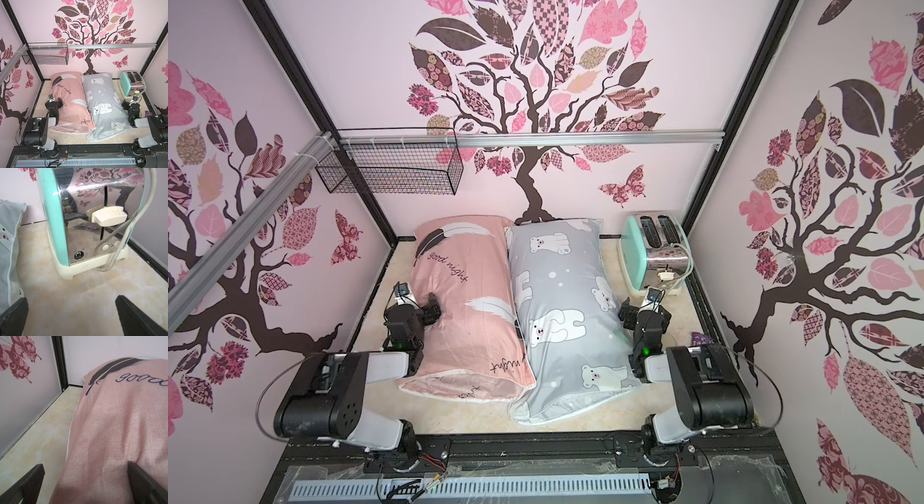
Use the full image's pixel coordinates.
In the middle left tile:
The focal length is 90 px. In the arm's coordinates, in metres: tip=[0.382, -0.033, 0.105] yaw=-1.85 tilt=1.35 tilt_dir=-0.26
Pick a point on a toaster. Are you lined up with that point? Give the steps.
Toaster: pixel (51, 218)
Spot straight below the gripper: (77, 330)
Offset right in the image ≈ -0.026 m
Offset up in the image ≈ 0.084 m
Image right, in the arm's axes = (cos(yaw), sin(yaw)) = (cos(-1.85), sin(-1.85)) = (-0.276, -0.961)
Image up, in the arm's axes = (-sin(yaw), cos(yaw)) = (0.961, -0.276)
Move = offset right · image right + offset up · image up = -0.026 · (-0.276, -0.961) + 0.084 · (0.961, -0.276) = (0.088, 0.002) m
Target = tip + move = (0.382, -0.033) + (0.088, 0.002) = (0.470, -0.031) m
Length of the move = √(0.088² + 0.002²) = 0.088 m
Lined up (within 0.02 m)? 0.088 ≥ 0.02, so no
